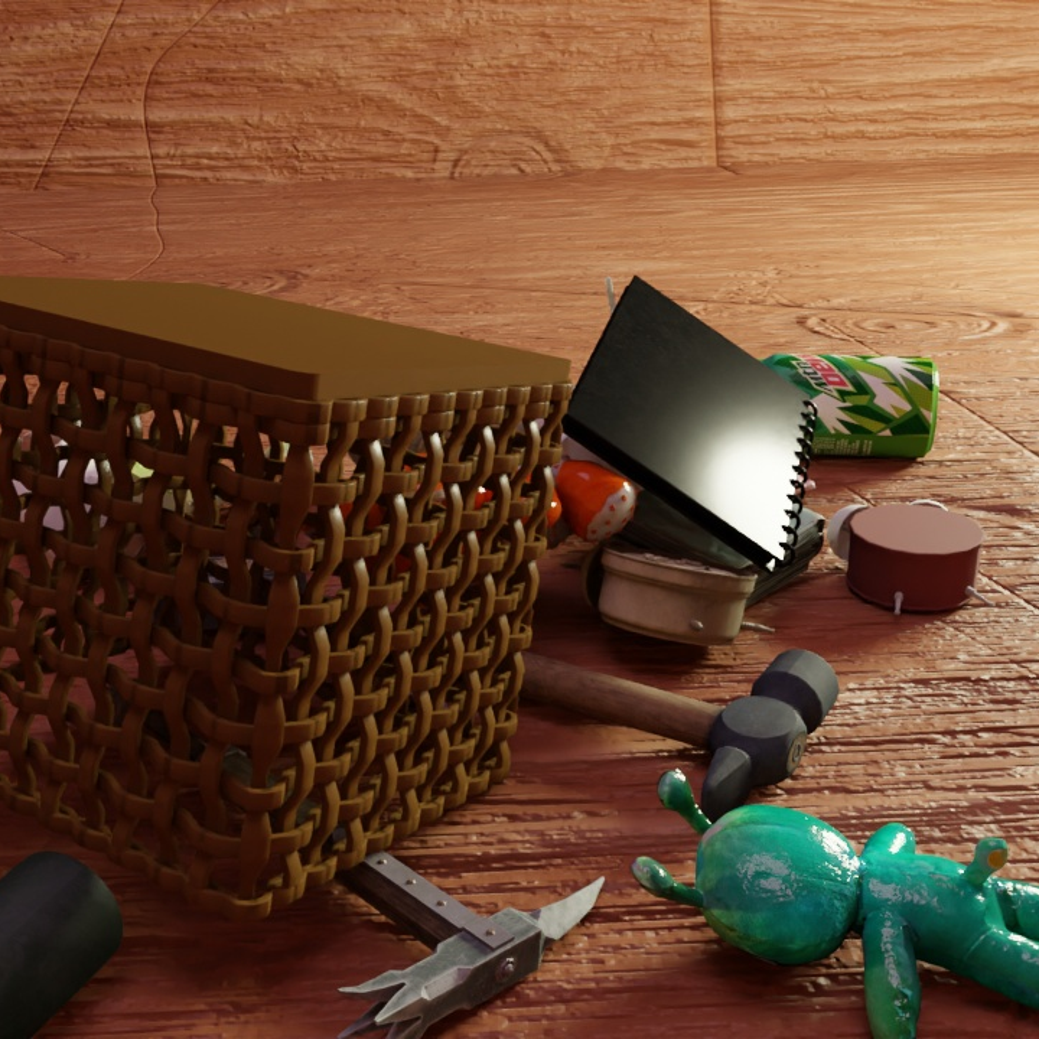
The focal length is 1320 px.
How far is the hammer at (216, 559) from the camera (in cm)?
97.1
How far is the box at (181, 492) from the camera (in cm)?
95.2
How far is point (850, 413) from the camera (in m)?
1.058
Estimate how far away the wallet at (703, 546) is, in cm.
90.4
